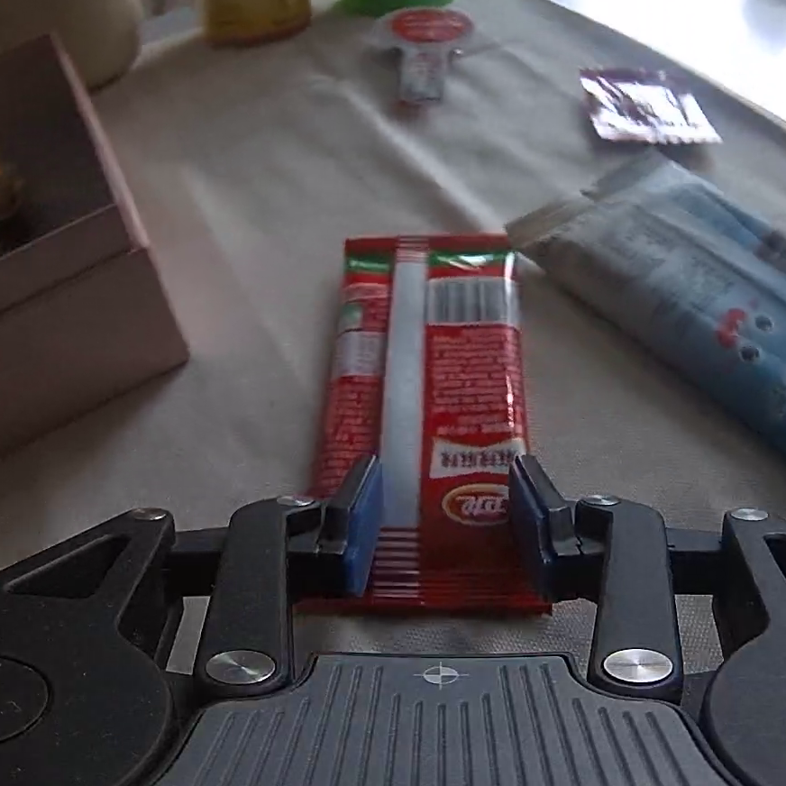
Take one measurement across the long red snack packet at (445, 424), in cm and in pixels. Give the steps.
Actual size ≈ 5.6 cm
Opposite edges: (322, 435), (524, 417)
Size in pixels = √((524 - 322)² + (435 - 417)²) = 203 px
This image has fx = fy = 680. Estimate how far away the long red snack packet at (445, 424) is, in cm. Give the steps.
Depth = focal length · actual size / size in pixels = 680 · 5.6 / 203 = 18.8 cm
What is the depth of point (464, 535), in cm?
15.2
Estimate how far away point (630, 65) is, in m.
0.368
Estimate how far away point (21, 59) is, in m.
0.275
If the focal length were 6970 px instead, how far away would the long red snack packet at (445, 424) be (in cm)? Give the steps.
Depth = focal length · actual size / size in pixels = 6970 · 5.6 / 203 = 192.3 cm
